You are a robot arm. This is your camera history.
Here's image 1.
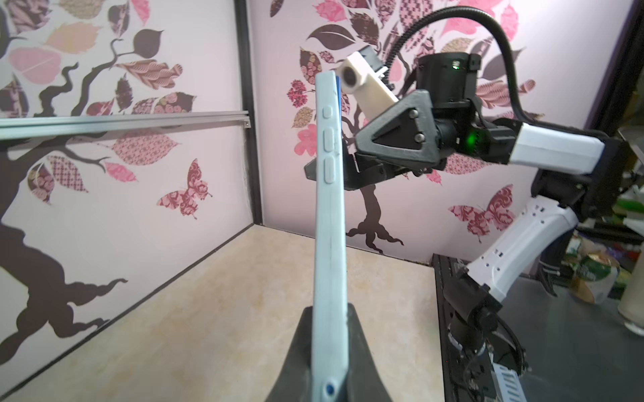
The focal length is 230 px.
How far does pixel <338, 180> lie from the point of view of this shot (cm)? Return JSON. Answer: {"result_cm": 7.9}
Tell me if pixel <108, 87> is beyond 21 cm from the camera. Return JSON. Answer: {"result": true}
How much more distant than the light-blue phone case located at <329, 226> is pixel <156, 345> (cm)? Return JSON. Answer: {"result_cm": 40.0}
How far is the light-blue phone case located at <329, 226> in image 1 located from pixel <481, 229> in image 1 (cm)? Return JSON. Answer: {"result_cm": 80.6}
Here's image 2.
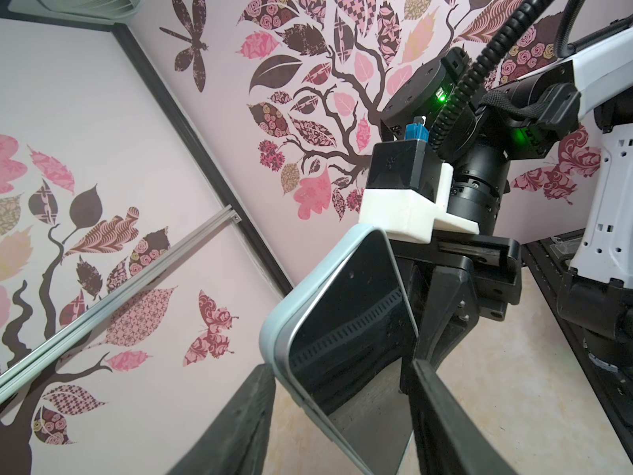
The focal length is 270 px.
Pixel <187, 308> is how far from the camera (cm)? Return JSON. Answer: {"result_cm": 72.1}
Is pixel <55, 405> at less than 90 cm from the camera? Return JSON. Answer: {"result": true}
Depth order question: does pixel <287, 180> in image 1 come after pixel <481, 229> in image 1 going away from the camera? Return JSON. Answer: {"result": true}
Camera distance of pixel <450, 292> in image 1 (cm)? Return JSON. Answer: {"result_cm": 46.1}
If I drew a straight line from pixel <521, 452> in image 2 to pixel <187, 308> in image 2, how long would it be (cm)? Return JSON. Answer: {"result_cm": 72.4}
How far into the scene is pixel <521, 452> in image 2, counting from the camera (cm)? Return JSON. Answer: {"result_cm": 36.1}
